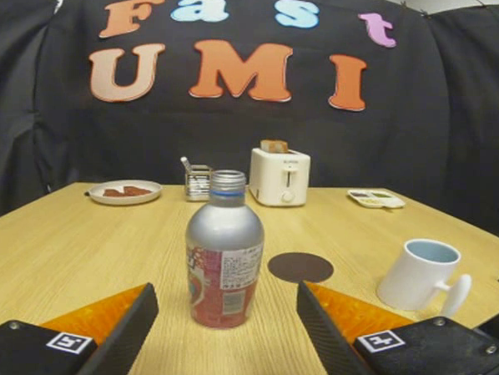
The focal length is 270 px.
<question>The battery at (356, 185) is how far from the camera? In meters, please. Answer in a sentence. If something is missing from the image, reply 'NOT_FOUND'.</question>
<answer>NOT_FOUND</answer>
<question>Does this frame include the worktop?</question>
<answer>yep</answer>
